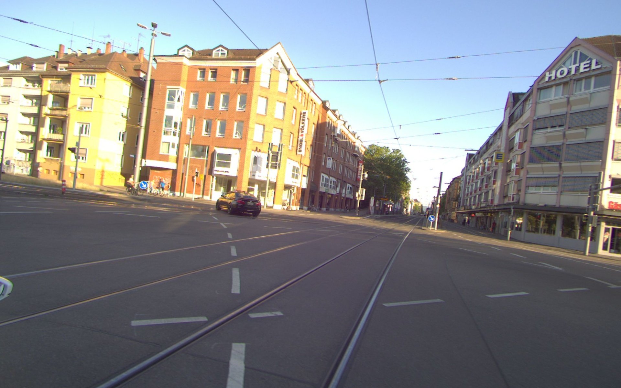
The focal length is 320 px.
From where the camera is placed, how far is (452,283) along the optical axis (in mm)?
7257

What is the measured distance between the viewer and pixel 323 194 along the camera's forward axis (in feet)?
195

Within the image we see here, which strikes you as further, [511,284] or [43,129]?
[43,129]

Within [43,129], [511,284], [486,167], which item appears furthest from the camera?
[486,167]

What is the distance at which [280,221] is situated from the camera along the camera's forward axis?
18.7 metres

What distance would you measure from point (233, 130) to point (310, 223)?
23410 mm

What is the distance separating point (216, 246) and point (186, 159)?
117 ft

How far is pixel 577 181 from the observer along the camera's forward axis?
2961 cm

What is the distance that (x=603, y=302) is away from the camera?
7.04 meters

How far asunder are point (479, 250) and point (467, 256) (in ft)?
12.4

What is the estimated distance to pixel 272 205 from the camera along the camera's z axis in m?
40.9

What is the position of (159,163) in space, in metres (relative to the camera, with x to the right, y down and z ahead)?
(-19.33, -4.85, 40.54)

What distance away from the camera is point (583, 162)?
29.1 meters

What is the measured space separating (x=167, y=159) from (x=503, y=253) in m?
37.7

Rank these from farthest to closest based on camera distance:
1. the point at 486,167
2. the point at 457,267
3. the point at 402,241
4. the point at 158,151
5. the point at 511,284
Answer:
the point at 486,167 → the point at 158,151 → the point at 402,241 → the point at 457,267 → the point at 511,284

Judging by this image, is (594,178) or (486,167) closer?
(594,178)

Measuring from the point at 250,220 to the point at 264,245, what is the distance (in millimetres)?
8502

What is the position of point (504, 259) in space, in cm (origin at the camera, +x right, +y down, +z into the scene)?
(814, 230, 1350)

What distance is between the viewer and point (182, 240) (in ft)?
27.9

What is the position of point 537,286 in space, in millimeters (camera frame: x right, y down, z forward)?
(5718, 2039, 8080)

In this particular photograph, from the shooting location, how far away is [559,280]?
939 centimetres

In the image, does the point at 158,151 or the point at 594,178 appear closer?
the point at 594,178

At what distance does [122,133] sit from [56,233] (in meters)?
47.6
